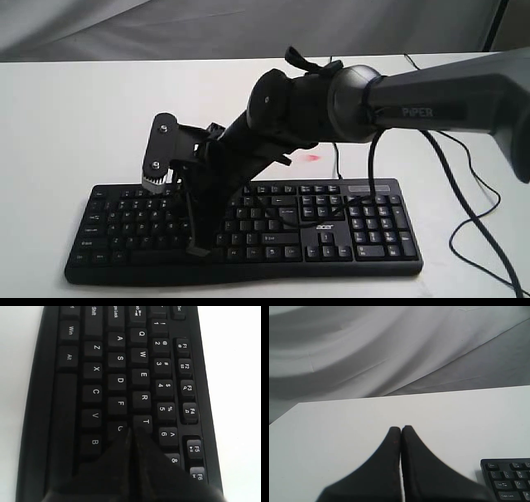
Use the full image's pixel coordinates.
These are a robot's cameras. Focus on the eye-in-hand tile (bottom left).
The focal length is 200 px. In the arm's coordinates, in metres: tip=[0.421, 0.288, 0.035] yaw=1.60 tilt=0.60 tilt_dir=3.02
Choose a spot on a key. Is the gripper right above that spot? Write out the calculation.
Key: at (119, 339)
Where the gripper would land: (128, 450)
Error right in the picture: about -0.007 m
Error up in the picture: about 0.089 m
Picture right, in the arm's axes = (cos(yaw), sin(yaw)) = (cos(1.60), sin(1.60)) = (-0.029, 1.000)
Picture up, in the arm's axes = (-sin(yaw), cos(yaw)) = (-1.000, -0.029)
Move = error right * picture right + error up * picture up = -0.007 * (-0.029, 1.000) + 0.089 * (-1.000, -0.029) = (-0.089, -0.010) m
Goal = tip + move = (0.421, 0.288) + (-0.089, -0.010) = (0.332, 0.278) m
Distance to move = sqrt((-0.089)^2 + (-0.010)^2) = 0.090 m
Lined up (within 0.02 m)? 0.090 >= 0.02, so no
